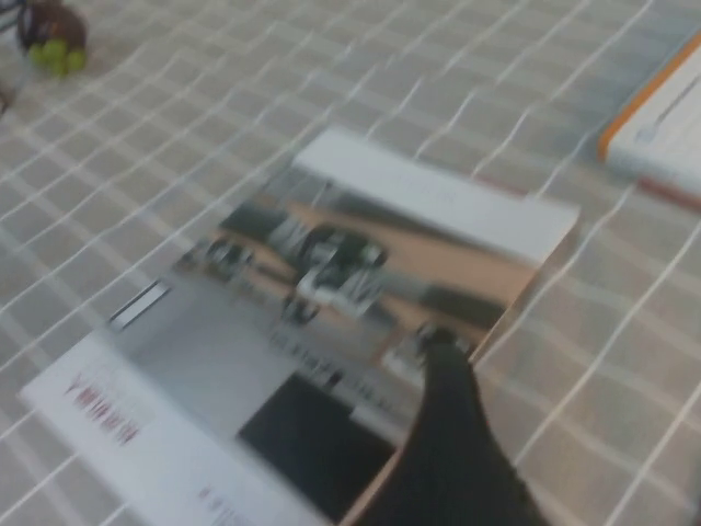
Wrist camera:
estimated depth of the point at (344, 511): 13 inches
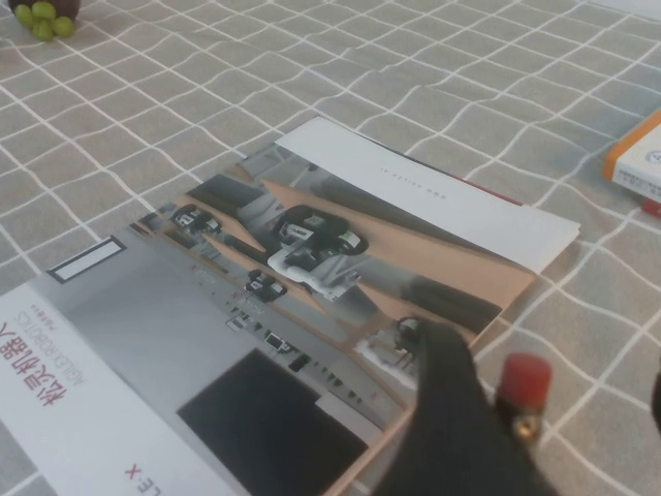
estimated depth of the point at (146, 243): 15 inches
